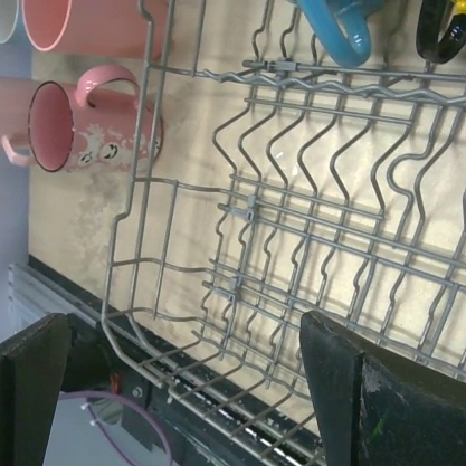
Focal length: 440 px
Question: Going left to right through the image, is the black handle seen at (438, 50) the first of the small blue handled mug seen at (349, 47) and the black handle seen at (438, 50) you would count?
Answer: No.

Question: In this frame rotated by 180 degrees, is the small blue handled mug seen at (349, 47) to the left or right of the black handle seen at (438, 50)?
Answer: Right.

